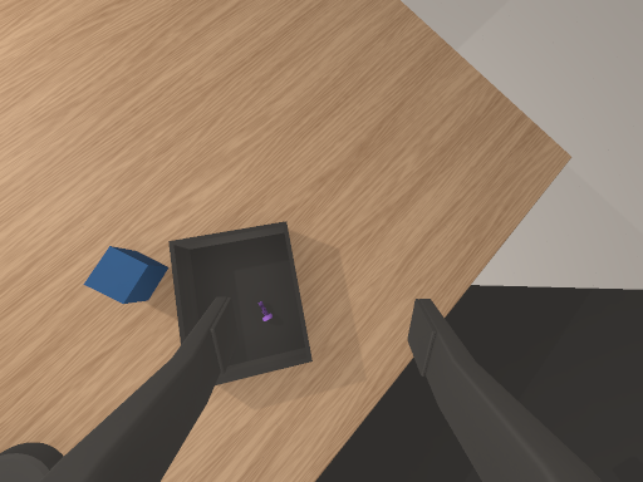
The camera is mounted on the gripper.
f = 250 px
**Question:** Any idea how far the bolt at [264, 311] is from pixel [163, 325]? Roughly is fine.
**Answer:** ~117 mm

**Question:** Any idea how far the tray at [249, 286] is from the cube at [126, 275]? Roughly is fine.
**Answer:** ~123 mm

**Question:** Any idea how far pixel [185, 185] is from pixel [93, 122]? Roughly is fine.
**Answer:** ~142 mm

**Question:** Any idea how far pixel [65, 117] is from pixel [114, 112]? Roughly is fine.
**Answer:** ~57 mm

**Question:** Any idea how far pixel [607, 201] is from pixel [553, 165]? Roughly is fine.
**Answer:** ~1343 mm

